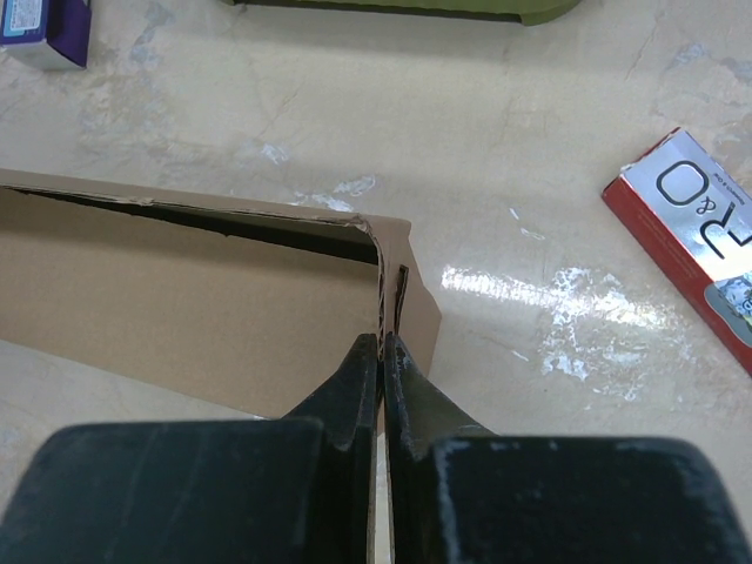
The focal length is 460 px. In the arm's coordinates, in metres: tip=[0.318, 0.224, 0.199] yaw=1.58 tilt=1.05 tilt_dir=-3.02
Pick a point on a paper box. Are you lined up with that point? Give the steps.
Paper box: pixel (679, 205)
Where the gripper would land, going straight down: (436, 354)
Error right in the picture ≈ 0.149 m
Error up in the picture ≈ 0.085 m
Picture right, in the arm's axes = (cos(yaw), sin(yaw)) = (cos(1.58), sin(1.58)) = (-0.009, 1.000)
Picture up, in the arm's axes = (-sin(yaw), cos(yaw)) = (-1.000, -0.009)
Move = error right × picture right + error up × picture up = 0.149 × (-0.009, 1.000) + 0.085 × (-1.000, -0.009) = (-0.086, 0.148) m
New position = tip + move = (0.318, 0.224) + (-0.086, 0.148) = (0.232, 0.372) m
Length of the move = √((-0.086)² + 0.148²) = 0.171 m
Lined up (within 0.02 m)? 0.171 ≥ 0.02, so no
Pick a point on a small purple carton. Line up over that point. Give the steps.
Small purple carton: pixel (45, 32)
Where the gripper would land, going straight down: (436, 354)
Error right in the picture ≈ -0.307 m
Error up in the picture ≈ 0.260 m
Picture right, in the arm's axes = (cos(yaw), sin(yaw)) = (cos(1.58), sin(1.58)) = (-0.009, 1.000)
Picture up, in the arm's axes = (-sin(yaw), cos(yaw)) = (-1.000, -0.009)
Move = error right × picture right + error up × picture up = -0.307 × (-0.009, 1.000) + 0.260 × (-1.000, -0.009) = (-0.257, -0.309) m
New position = tip + move = (0.318, 0.224) + (-0.257, -0.309) = (0.061, -0.085) m
Length of the move = √((-0.257)² + (-0.309)²) = 0.402 m
Lined up before moving (within 0.02 m)? 0.402 ≥ 0.02, so no
